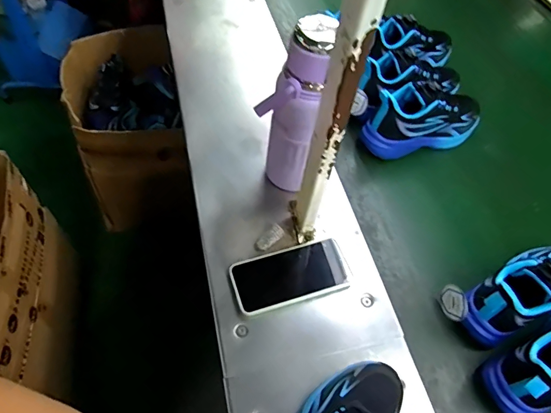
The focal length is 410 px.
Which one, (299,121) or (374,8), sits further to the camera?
(299,121)

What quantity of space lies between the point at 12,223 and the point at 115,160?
1.119 ft

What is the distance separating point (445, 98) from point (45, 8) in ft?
5.24

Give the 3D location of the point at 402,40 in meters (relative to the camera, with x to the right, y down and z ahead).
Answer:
(0.247, -0.322, 0.792)

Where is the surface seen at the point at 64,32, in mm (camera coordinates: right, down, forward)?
(-863, -714, 1678)

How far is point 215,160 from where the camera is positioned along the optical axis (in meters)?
0.69

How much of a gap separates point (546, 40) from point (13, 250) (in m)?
1.33

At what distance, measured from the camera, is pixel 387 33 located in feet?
2.72

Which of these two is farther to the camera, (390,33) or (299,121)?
(390,33)

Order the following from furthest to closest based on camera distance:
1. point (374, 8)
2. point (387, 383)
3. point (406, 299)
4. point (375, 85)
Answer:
point (375, 85) > point (406, 299) > point (387, 383) > point (374, 8)

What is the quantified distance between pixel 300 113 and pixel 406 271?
0.953 feet

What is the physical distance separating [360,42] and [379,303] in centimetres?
34.9

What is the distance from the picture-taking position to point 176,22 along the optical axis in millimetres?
928

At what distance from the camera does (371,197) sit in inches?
29.75

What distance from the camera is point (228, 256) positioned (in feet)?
1.90

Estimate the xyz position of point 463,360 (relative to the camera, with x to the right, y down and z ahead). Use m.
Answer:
(0.254, 0.208, 0.550)

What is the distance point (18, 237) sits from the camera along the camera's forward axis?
818 mm

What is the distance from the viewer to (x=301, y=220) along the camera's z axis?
0.59 metres

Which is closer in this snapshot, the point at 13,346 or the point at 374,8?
the point at 374,8

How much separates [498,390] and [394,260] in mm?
210

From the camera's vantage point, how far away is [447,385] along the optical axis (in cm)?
52.9

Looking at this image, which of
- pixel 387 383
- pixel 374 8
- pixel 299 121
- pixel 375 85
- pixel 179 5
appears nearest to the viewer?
pixel 374 8

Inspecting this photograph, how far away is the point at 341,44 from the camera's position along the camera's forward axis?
1.206 ft
